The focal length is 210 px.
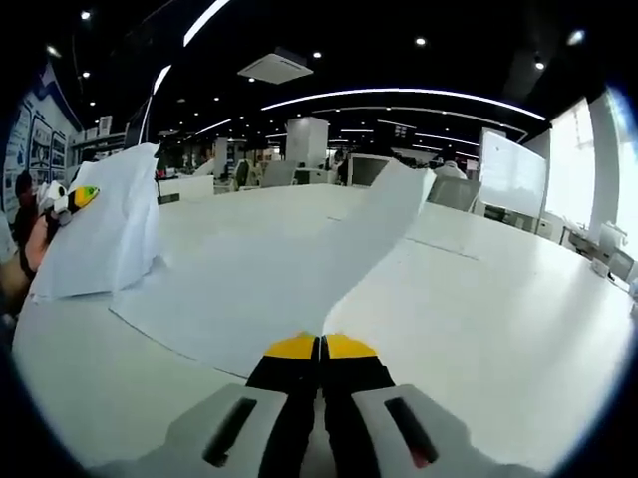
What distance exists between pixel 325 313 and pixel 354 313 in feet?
0.07

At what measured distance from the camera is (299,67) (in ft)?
7.86

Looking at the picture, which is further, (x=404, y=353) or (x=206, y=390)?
(x=404, y=353)

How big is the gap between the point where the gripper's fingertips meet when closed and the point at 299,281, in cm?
7.4

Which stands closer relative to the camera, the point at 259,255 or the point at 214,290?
the point at 214,290

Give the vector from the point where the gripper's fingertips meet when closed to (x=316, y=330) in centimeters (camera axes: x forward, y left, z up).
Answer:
(0.7, 1.3, -0.4)

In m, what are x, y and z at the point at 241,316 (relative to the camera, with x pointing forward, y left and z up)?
(0.140, 0.057, -0.054)

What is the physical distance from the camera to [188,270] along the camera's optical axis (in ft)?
0.63

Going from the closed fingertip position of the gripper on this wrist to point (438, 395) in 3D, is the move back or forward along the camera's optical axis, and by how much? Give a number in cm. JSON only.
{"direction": "back", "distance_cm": 4.8}

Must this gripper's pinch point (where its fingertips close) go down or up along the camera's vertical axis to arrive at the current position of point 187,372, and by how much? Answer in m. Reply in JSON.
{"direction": "down", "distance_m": 0.019}

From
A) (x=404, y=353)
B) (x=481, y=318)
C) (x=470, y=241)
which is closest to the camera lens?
(x=404, y=353)

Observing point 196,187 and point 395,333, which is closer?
point 395,333

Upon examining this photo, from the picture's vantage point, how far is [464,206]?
81.3 centimetres

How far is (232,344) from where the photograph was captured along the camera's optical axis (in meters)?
0.11

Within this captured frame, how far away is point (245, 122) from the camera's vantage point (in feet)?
15.37

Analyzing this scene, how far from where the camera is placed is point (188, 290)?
0.522 feet

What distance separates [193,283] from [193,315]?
1.90 inches

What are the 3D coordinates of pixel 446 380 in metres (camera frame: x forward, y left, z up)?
(0.088, -0.076, -0.083)

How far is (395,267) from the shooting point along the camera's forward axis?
23.0cm

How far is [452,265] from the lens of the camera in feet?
0.78

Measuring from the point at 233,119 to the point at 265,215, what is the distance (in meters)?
5.62

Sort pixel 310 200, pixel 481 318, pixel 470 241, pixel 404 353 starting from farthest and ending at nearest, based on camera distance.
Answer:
pixel 310 200
pixel 470 241
pixel 481 318
pixel 404 353

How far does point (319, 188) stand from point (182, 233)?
681 mm

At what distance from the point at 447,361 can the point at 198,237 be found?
12.92 inches

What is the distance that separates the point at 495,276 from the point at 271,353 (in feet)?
0.95

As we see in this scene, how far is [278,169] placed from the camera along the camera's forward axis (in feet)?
8.21

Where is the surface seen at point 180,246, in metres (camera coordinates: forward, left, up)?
(0.245, 0.190, -0.006)
